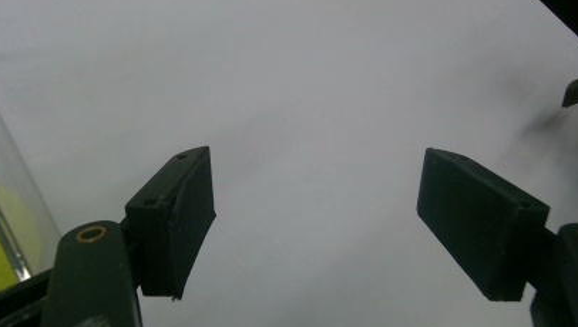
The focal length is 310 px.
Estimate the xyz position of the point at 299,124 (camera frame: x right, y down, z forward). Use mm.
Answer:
(8, -29, 227)

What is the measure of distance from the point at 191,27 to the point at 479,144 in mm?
263

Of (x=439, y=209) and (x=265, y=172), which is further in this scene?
(x=265, y=172)

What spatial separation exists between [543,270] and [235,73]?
20.6cm

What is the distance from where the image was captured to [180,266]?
2.91 inches

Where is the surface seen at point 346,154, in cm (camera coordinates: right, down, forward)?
(4.2, -0.7, 22.9)

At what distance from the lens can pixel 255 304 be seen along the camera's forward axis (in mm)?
173

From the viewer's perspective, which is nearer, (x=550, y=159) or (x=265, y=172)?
(x=265, y=172)

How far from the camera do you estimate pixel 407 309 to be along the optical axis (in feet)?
0.653

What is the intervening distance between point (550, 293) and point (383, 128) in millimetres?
194

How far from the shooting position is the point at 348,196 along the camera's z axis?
216mm

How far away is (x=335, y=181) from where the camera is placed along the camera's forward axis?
21.8cm

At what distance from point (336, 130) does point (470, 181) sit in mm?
157

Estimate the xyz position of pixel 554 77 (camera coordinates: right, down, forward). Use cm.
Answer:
(30.1, -9.8, 35.2)

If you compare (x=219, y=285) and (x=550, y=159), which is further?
(x=550, y=159)

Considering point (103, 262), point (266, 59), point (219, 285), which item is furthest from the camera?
point (266, 59)

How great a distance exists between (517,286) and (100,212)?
0.184 metres

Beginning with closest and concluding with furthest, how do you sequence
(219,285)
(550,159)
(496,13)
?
(219,285)
(550,159)
(496,13)

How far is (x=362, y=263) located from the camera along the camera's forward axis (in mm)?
201

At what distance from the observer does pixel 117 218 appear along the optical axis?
0.168 m

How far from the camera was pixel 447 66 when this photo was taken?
1.002 ft

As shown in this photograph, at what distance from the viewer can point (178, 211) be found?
0.073 metres

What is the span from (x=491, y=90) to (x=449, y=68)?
51 mm
